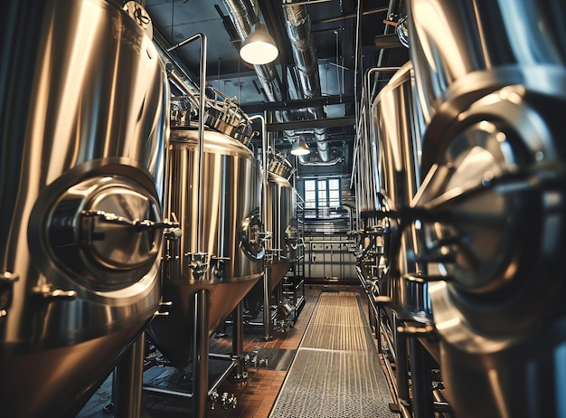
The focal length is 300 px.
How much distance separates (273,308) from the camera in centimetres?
425

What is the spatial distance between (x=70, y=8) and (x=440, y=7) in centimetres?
89

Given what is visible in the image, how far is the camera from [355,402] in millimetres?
2045

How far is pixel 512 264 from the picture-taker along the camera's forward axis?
339 mm

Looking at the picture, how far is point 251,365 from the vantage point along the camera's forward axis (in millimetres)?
2713

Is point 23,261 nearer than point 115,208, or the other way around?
point 23,261

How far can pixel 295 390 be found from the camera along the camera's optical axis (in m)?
2.22

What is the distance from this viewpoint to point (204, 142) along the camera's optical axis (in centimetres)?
185

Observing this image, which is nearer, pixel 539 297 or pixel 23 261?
pixel 539 297

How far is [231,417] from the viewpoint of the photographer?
6.21ft

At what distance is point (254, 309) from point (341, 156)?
5.38 metres

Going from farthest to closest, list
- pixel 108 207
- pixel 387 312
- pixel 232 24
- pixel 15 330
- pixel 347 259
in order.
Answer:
pixel 347 259
pixel 232 24
pixel 387 312
pixel 108 207
pixel 15 330

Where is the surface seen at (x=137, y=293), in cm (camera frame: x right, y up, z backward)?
(-47, -28, -98)

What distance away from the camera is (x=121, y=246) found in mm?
900

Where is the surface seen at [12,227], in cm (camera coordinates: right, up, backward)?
(-59, -4, -66)

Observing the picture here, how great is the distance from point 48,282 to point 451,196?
34.0 inches

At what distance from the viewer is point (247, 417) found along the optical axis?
1.89 m

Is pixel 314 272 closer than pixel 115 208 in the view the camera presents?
No

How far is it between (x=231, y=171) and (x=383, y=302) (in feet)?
4.61

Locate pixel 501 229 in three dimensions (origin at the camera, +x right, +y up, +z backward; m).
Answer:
(0.26, -0.02, -0.35)

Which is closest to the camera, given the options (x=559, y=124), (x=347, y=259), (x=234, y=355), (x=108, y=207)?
(x=559, y=124)

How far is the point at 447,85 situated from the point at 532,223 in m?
0.27

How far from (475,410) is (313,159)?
803cm
